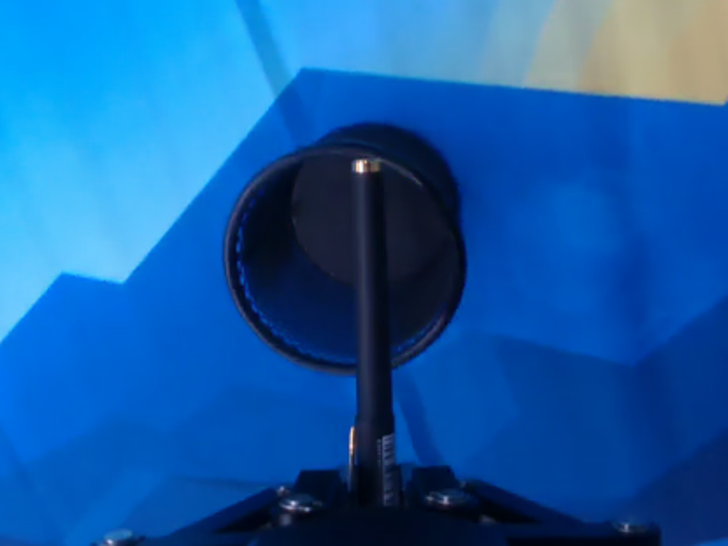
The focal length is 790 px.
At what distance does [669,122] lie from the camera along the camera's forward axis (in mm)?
352

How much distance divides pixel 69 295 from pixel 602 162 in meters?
0.27

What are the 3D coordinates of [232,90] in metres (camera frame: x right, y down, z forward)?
(-0.062, -0.086, 0.373)

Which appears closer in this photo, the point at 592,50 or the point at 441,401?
the point at 592,50

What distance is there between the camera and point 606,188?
36.4cm

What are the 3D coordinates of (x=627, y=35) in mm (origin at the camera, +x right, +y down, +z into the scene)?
(116, -104, 345)

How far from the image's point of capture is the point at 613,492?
0.41 meters

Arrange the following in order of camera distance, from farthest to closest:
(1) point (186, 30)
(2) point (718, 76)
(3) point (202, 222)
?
(3) point (202, 222), (1) point (186, 30), (2) point (718, 76)

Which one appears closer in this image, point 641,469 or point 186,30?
point 186,30

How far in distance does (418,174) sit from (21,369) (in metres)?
0.27

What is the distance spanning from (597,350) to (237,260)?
18.8 cm

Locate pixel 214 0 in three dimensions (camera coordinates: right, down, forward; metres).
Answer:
(-0.068, -0.124, 0.363)

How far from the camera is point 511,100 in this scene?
359mm

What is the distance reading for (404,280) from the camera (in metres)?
0.38

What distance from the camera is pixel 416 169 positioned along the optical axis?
10.63 inches

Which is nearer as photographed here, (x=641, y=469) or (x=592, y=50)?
(x=592, y=50)

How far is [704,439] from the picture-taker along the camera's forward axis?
391 millimetres

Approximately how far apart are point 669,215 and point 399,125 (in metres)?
0.13

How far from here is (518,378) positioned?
0.39 m

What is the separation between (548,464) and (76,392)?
0.25m

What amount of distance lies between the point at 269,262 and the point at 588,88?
16.2 cm

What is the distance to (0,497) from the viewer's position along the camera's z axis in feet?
1.49

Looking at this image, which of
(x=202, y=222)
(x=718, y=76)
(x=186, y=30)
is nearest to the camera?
(x=718, y=76)
